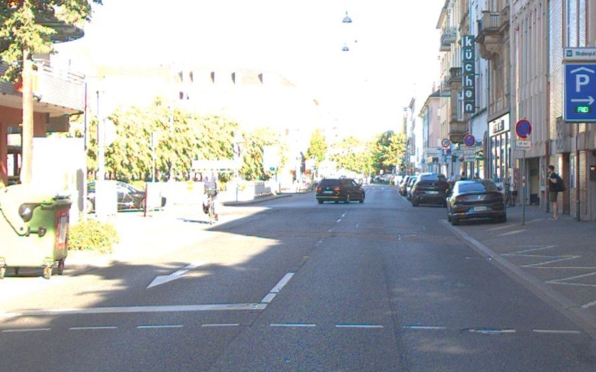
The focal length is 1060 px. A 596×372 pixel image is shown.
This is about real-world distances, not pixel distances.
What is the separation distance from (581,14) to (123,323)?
2502cm

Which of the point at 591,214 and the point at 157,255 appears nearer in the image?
the point at 157,255

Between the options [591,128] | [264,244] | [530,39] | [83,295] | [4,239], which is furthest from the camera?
[530,39]

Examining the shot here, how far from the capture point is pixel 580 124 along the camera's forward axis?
3335 centimetres

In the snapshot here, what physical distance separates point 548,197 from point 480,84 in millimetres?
28250

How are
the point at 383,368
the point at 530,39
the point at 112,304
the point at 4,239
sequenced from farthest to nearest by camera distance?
the point at 530,39, the point at 4,239, the point at 112,304, the point at 383,368

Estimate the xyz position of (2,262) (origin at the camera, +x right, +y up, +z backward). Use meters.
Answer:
(-4.63, -1.14, -17.30)

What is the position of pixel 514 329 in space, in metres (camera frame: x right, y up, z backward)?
(2.29, -1.45, -11.07)

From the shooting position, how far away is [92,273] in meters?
18.8

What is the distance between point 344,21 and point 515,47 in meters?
11.6

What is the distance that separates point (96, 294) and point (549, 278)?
686 centimetres

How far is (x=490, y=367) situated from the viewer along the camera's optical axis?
343 inches

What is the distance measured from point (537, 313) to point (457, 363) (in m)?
3.67

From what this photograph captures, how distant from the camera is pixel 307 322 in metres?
11.3

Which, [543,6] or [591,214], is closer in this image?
[591,214]

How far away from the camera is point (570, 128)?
117 ft

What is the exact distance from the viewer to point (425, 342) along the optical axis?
33.0 ft

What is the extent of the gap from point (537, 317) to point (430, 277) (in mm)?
4615

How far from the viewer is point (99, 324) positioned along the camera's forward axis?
1170 cm

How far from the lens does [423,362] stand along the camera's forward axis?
29.3ft

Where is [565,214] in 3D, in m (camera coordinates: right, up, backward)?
(9.10, -0.94, -35.45)

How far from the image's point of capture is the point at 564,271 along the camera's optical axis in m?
17.2

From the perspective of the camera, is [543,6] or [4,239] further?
[543,6]
